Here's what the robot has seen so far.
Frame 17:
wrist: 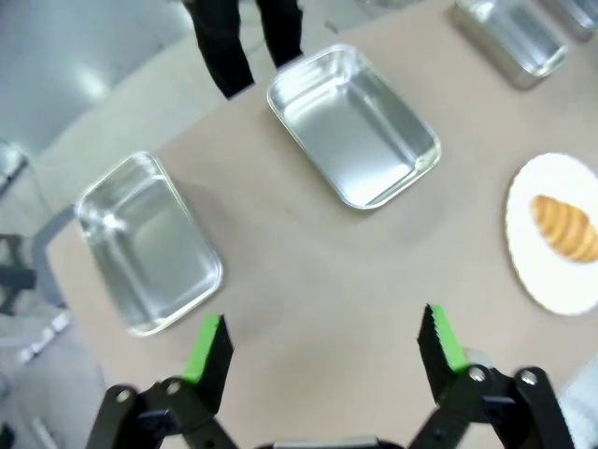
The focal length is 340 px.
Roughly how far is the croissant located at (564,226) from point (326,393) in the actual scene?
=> Approximately 14.1 inches.
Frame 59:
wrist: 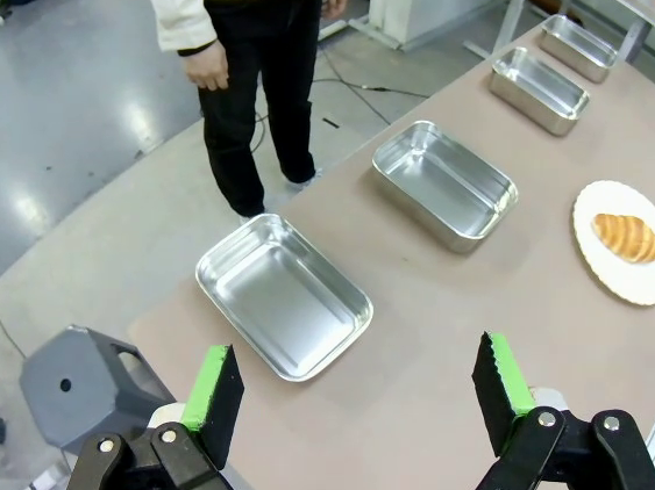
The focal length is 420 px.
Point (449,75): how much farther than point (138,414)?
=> Around 43.4 inches deeper.
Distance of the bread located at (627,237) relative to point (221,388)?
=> I'd say 24.8 inches.
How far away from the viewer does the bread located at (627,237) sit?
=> Estimated at 20.5 inches.
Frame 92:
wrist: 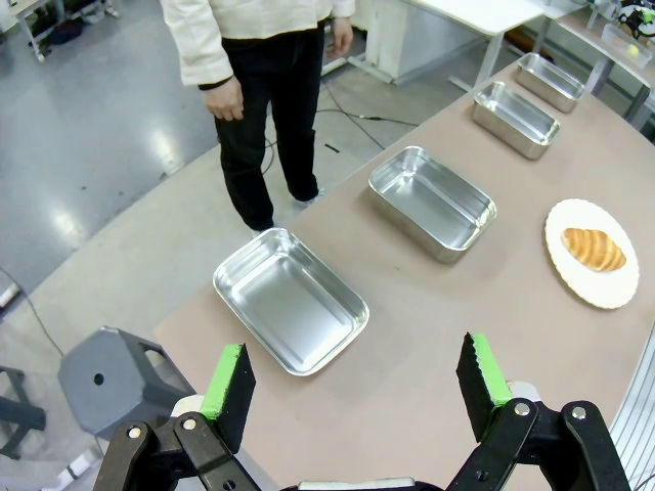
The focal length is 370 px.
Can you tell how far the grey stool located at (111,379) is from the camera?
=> 33.5 inches, roughly.
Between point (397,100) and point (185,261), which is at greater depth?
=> Point (397,100) is the farther one.
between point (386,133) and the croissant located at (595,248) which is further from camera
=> The more distant is point (386,133).
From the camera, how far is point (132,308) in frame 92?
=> About 56.8 inches from the camera.
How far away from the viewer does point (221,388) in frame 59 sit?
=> The depth is 4.6 inches.
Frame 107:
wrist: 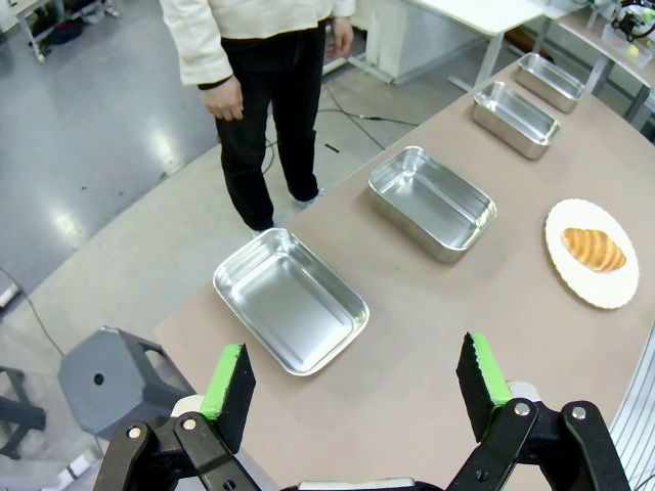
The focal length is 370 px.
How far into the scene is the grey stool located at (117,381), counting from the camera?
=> Approximately 33.3 inches.
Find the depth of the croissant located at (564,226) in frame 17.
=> I'd estimate 13.2 inches.
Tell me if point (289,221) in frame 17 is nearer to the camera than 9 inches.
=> No
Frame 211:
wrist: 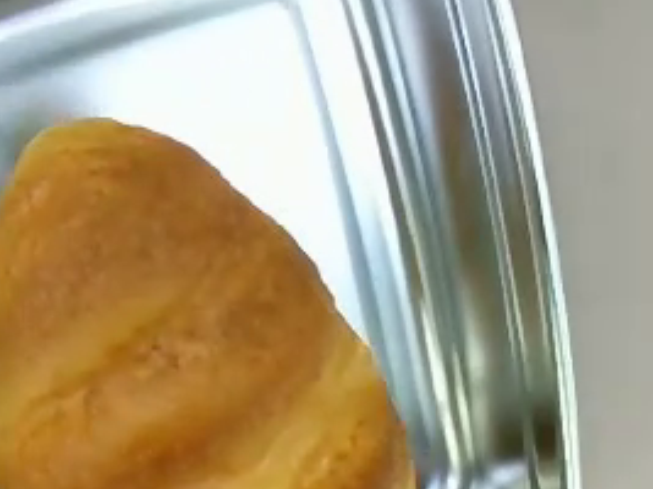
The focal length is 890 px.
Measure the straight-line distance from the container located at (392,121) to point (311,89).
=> Straight line: 0.8 inches.
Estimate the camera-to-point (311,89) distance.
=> Estimated at 8.1 inches.
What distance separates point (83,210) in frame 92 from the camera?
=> Approximately 66.5 inches.
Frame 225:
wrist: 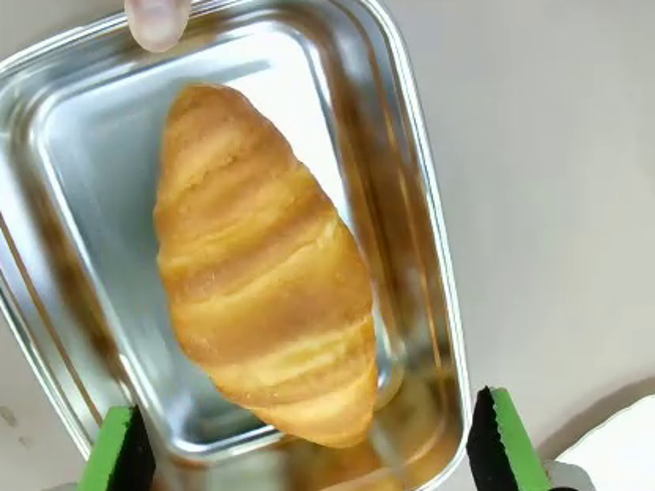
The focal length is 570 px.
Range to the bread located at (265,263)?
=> Its depth is about 5.9 inches.
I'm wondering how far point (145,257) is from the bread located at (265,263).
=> I get 2.7 inches.
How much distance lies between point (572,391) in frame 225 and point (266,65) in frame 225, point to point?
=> It comes to 9.0 inches.
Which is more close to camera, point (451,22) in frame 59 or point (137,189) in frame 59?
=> point (137,189) in frame 59
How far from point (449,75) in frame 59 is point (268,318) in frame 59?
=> approx 77.1 inches
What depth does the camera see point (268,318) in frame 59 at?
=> 19.3 inches, roughly.
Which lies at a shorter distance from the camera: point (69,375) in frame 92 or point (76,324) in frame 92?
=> It's point (69,375) in frame 92.
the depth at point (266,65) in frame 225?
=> Approximately 7.4 inches.
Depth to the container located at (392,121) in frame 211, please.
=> I'd estimate 8.3 inches.
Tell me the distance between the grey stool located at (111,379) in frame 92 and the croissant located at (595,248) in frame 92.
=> approx 45.2 inches
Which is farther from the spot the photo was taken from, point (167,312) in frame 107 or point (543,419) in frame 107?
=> I think point (167,312) in frame 107.
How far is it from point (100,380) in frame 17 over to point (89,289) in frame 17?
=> Just about 45.9 inches.
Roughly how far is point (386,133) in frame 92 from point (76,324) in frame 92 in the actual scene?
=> Best guess: 71.8 inches.
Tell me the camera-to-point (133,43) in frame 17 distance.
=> Around 61.3 inches.
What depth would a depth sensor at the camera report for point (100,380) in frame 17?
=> The depth is 47.3 inches.
